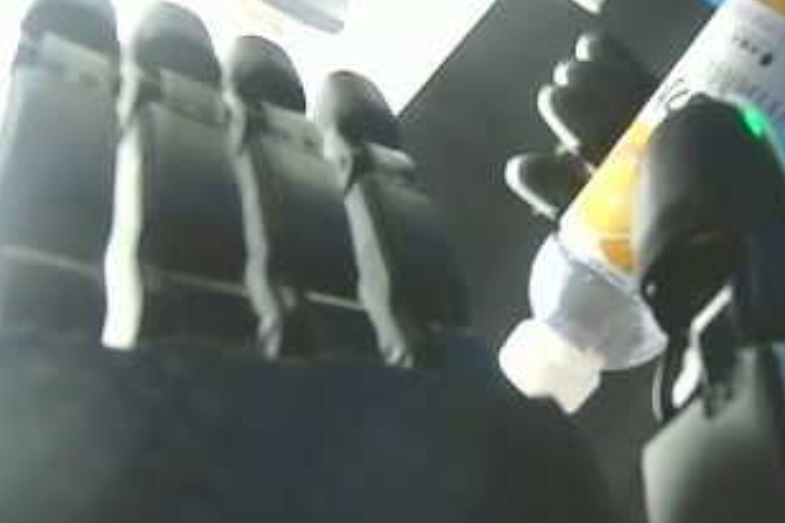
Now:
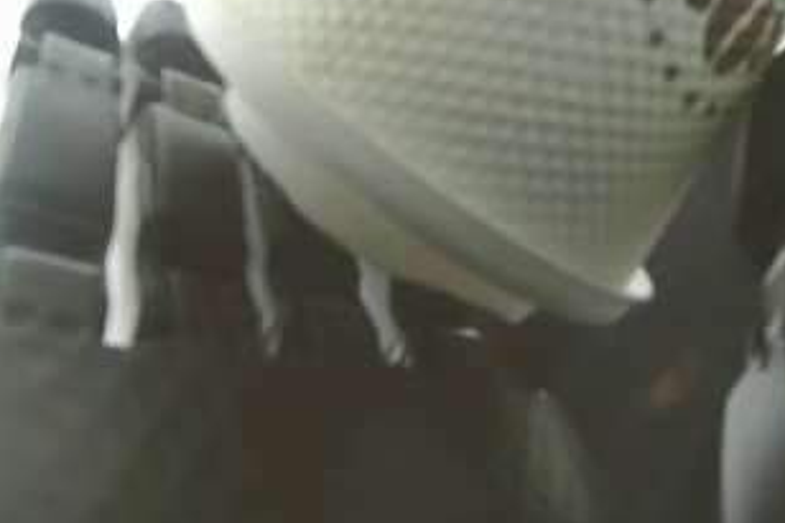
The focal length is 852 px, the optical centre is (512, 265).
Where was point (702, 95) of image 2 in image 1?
out of view
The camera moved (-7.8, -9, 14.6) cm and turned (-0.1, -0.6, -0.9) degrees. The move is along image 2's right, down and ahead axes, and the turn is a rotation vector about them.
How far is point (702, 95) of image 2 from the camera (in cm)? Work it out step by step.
Match in image 1: out of view, so can't triangulate
Depth ≈ 11.1 cm
